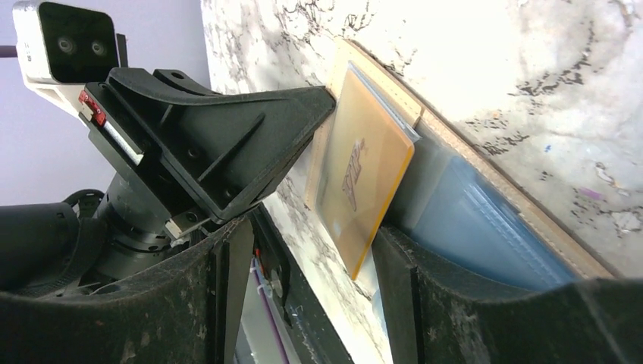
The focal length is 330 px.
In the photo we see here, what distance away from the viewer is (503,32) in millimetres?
82

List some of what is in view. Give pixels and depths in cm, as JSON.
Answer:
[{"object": "yellowish card", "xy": [365, 190], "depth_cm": 14.2}]

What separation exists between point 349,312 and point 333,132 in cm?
11.7

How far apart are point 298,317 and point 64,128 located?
0.47 m

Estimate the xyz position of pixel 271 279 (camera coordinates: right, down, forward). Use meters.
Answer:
(-0.056, 0.104, 0.357)

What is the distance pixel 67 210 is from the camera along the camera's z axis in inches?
7.78

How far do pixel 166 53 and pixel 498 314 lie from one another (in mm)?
587

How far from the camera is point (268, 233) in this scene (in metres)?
0.35

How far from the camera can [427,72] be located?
108 millimetres

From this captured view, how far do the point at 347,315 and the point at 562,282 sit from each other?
6.11 inches

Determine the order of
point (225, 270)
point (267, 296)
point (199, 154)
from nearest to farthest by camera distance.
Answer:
1. point (225, 270)
2. point (199, 154)
3. point (267, 296)

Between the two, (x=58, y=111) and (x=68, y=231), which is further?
(x=58, y=111)

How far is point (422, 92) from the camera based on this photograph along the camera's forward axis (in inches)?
4.39

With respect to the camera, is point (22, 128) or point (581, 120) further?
point (22, 128)

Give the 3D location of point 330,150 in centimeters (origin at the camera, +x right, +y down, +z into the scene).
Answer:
(0.4, -1.7, 16.9)

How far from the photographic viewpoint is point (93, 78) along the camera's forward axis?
201mm

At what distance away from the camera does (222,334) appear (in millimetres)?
105

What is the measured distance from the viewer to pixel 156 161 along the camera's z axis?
0.17m
